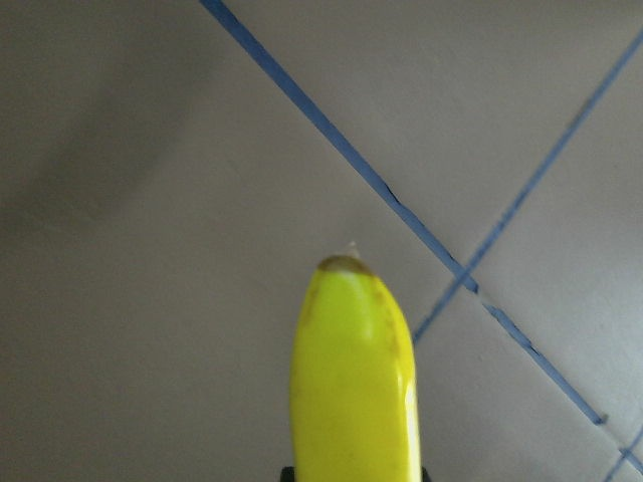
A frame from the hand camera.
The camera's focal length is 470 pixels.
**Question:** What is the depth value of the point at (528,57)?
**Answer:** 37.8 cm

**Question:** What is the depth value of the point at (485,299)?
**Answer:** 42.7 cm

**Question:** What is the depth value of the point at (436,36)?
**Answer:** 34.1 cm

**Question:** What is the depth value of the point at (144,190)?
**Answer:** 28.9 cm

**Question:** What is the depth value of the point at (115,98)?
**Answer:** 27.1 cm

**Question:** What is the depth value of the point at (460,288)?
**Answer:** 41.3 cm

